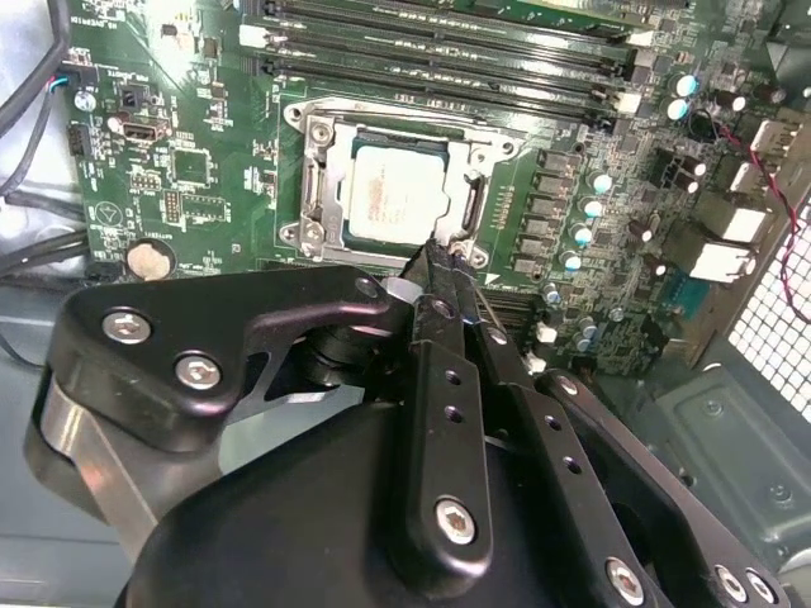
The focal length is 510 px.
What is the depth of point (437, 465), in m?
0.070
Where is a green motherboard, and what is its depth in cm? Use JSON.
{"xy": [249, 133], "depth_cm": 21.8}
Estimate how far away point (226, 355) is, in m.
0.074
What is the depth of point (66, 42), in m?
0.185
